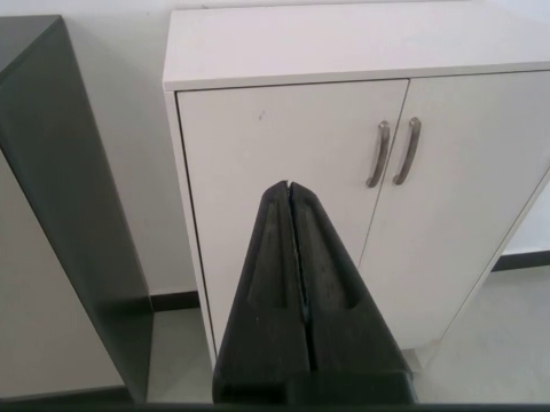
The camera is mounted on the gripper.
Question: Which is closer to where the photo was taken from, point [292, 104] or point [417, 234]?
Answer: point [292, 104]

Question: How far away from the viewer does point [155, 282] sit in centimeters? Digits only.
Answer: 102.9

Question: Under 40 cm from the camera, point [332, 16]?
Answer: No.

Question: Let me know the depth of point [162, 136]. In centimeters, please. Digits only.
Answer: 73.6

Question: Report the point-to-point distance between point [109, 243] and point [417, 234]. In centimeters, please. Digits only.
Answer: 56.4

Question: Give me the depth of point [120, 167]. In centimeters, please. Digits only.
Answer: 76.8

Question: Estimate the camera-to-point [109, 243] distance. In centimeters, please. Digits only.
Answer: 72.2

